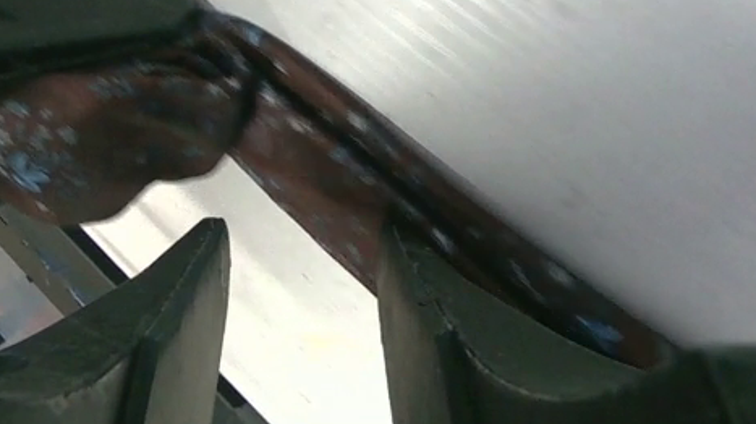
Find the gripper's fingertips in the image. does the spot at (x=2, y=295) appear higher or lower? lower
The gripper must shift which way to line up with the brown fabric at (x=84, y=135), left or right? left
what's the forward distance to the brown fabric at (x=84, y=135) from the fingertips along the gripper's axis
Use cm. 1.3
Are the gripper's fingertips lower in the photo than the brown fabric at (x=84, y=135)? yes
